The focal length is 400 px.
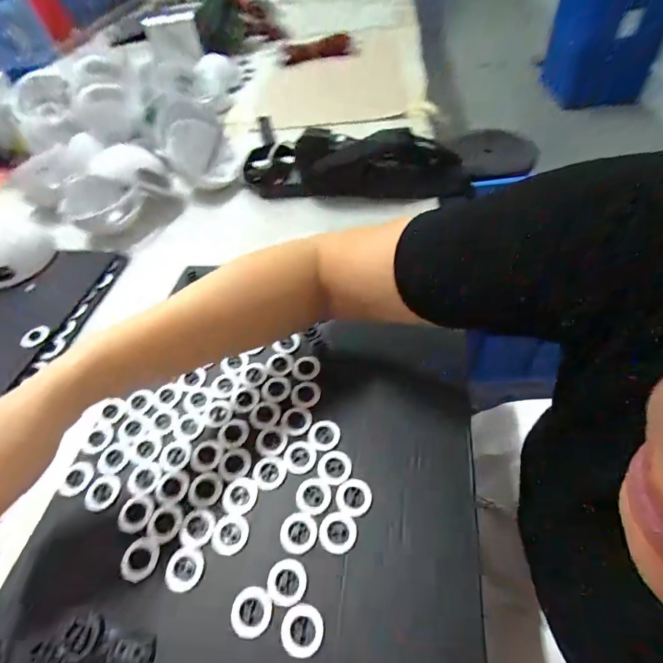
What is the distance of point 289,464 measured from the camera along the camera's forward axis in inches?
13.70

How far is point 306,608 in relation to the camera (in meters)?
0.283

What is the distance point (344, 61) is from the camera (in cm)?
114.7

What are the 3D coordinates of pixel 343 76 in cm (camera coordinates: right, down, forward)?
(3.8, -84.8, 131.6)

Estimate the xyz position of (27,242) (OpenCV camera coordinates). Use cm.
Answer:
(-44.0, -12.8, 57.2)

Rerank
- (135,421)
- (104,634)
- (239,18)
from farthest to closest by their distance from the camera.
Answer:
(239,18) → (135,421) → (104,634)

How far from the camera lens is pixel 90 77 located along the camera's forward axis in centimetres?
64.7

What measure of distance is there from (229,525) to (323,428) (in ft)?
0.363

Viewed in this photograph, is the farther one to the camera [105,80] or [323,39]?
[323,39]

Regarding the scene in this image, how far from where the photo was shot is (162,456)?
36.4 cm

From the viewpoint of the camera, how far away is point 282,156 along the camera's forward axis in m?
0.640

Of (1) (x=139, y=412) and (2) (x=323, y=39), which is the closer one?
(1) (x=139, y=412)

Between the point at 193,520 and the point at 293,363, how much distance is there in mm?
167

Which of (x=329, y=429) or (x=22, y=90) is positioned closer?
(x=329, y=429)

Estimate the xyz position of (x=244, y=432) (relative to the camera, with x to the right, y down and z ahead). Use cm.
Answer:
(-8.2, 9.5, 37.3)

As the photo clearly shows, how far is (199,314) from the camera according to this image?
32.6cm

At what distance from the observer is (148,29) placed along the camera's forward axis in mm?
827

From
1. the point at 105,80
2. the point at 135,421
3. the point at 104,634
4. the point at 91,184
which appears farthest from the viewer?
the point at 105,80

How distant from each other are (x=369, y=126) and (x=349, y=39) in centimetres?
47.4

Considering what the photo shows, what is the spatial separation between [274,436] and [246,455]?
0.029 m

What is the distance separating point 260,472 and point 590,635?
327 millimetres

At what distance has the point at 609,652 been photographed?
343mm

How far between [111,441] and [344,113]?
66.77 inches
